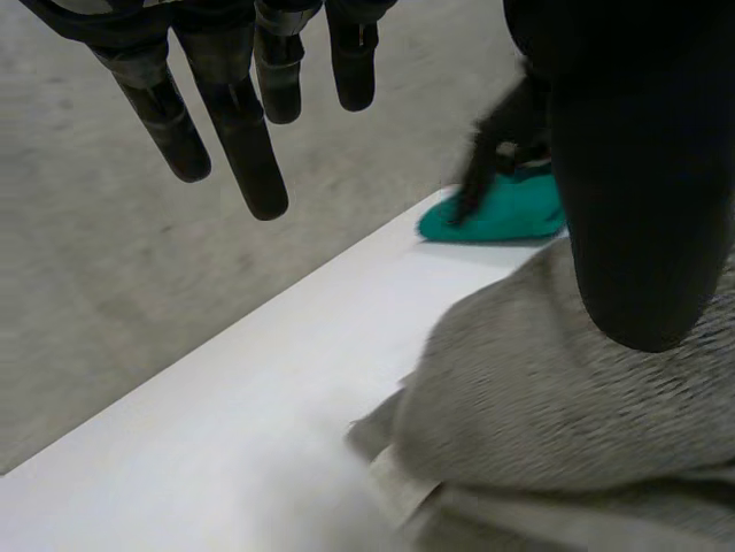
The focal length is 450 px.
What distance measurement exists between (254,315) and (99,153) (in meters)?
0.30

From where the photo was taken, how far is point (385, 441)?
0.29 meters

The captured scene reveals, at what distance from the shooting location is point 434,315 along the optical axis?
44.5 cm

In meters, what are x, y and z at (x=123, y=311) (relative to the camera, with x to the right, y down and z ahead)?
(-0.329, 0.042, 0.601)

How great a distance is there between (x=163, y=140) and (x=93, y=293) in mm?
562

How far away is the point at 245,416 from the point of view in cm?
42.1

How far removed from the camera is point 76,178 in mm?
557

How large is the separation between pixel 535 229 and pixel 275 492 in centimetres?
35.1

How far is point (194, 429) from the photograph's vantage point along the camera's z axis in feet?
1.44

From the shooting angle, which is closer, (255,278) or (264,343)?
(264,343)

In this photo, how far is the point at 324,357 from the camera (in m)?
0.46

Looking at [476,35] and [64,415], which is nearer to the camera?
[64,415]

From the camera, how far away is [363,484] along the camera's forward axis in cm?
29.0

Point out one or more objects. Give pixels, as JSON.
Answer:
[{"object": "towel", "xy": [551, 403]}]

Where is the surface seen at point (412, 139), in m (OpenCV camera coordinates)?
(0.085, -0.269, 0.864)

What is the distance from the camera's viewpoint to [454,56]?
0.91 meters

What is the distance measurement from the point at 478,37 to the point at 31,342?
95.6cm

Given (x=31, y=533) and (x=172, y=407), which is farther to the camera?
(x=172, y=407)
